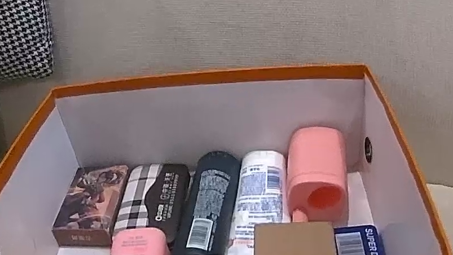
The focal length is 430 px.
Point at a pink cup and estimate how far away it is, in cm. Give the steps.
Position in the image: (315, 177)
Opposite edges: (286, 176), (347, 176)
Size in pixels = 347 - 286 = 61 px
Actual size ≈ 4.9 cm
Distance from the camera = focal length * actual size / size in pixels = 430 * 4.9 / 61 = 34.5 cm
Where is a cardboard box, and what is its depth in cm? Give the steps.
Position in the image: (292, 249)
Opposite edges: (254, 250), (335, 246)
Size in pixels = sqrt((335 - 254)^2 + (250 - 246)^2) = 81 px
Actual size ≈ 5.5 cm
Distance from the camera = focal length * actual size / size in pixels = 430 * 5.5 / 81 = 29.2 cm
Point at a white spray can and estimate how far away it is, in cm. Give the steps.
Position in the image: (258, 194)
Opposite edges: (235, 204), (285, 212)
Size in pixels = sqrt((285 - 235)^2 + (212 - 204)^2) = 51 px
Actual size ≈ 4.2 cm
Distance from the camera = focal length * actual size / size in pixels = 430 * 4.2 / 51 = 35.4 cm
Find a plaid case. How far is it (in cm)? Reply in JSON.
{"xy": [150, 199], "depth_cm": 36.9}
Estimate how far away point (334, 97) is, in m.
0.351
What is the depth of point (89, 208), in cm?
36.6
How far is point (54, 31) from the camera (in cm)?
42.0
